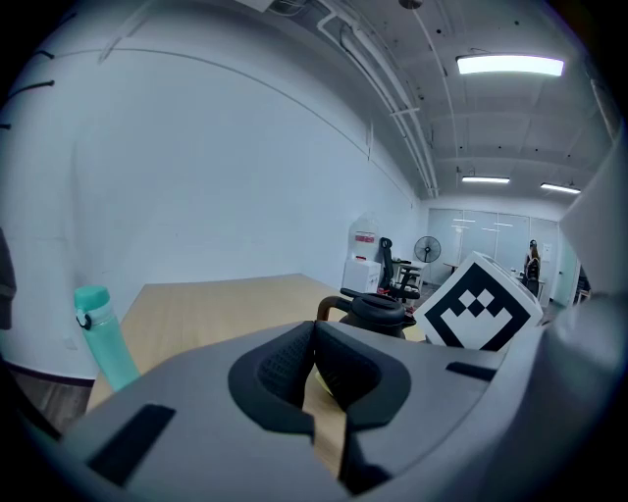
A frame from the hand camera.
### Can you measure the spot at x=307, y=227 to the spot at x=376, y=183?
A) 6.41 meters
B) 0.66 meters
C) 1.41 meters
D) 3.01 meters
C) 1.41 meters

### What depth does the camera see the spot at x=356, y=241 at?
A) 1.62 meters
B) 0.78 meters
A) 1.62 meters

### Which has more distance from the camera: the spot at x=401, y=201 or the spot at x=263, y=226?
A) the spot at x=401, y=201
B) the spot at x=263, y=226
A) the spot at x=401, y=201

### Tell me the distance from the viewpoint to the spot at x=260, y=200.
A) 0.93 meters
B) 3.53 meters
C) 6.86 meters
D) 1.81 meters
A) 0.93 meters

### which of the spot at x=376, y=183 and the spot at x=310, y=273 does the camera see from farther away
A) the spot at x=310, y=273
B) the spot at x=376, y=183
B) the spot at x=376, y=183

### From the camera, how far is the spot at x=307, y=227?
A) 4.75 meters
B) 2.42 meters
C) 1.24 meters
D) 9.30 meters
C) 1.24 meters

